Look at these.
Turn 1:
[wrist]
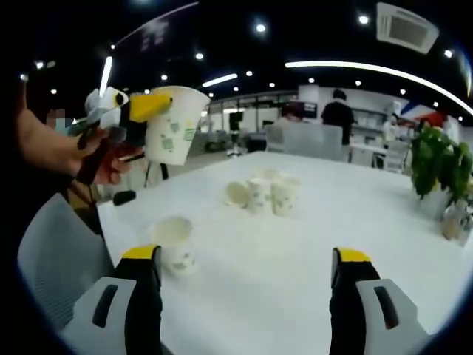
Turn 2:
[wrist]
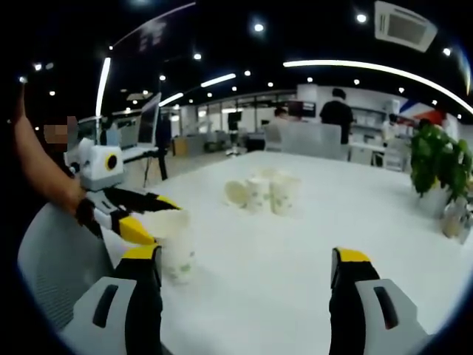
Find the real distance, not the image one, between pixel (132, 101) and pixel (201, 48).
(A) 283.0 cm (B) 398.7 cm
(B) 398.7 cm
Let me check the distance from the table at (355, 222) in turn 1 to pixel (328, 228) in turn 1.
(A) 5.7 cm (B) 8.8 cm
(B) 8.8 cm
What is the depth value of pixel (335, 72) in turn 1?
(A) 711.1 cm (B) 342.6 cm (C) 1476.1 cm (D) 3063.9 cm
(B) 342.6 cm
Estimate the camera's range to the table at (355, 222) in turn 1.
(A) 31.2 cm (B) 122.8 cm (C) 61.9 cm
(A) 31.2 cm
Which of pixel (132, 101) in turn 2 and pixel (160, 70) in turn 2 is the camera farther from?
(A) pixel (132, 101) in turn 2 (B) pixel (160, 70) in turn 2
(A) pixel (132, 101) in turn 2
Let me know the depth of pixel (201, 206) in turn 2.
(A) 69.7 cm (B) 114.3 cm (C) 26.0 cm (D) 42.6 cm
(D) 42.6 cm
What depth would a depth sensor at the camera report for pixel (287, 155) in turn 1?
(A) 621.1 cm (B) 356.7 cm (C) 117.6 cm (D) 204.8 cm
(C) 117.6 cm
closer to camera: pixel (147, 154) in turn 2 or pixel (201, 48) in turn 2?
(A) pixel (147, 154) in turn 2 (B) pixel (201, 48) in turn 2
(A) pixel (147, 154) in turn 2
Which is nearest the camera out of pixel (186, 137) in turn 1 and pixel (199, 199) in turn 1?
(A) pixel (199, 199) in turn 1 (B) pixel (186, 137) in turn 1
(B) pixel (186, 137) in turn 1
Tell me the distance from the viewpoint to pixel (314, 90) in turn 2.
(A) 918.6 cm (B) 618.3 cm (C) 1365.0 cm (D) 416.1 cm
(D) 416.1 cm
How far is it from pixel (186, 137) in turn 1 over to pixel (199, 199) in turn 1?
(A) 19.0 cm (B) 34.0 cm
(B) 34.0 cm
